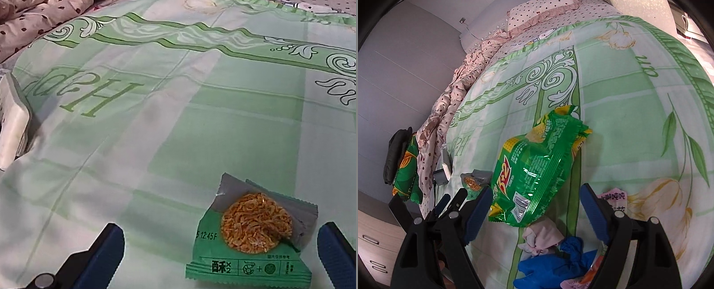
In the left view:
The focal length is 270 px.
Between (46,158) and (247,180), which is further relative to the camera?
(46,158)

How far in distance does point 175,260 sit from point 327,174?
0.14 m

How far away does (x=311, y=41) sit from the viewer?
397 millimetres

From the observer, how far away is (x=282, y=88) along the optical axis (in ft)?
0.99

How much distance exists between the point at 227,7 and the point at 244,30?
0.12 m

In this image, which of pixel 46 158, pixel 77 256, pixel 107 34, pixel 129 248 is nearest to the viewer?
pixel 77 256

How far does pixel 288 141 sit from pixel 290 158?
0.02 m

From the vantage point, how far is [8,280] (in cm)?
15.6

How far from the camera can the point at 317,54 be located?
358 mm

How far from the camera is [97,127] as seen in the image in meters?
0.28

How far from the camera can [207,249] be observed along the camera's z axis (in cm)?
14.7

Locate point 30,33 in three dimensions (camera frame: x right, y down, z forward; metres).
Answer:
(-0.437, -0.314, 0.644)

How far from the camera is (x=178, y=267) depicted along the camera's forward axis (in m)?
0.17

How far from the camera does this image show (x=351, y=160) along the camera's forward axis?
212 millimetres

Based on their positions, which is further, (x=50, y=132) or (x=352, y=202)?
(x=50, y=132)

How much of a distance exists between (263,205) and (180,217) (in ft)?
0.23

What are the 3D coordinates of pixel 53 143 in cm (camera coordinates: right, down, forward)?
(-13.3, -0.2, 26.6)

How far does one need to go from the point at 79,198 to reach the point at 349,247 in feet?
0.64

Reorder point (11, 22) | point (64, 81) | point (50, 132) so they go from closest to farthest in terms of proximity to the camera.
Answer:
point (50, 132)
point (64, 81)
point (11, 22)

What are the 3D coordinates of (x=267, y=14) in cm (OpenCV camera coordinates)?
(17.8, -27.6, 49.5)

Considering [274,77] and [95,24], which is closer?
[274,77]

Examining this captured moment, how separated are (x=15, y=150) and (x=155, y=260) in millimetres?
202

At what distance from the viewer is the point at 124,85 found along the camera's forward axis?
330mm
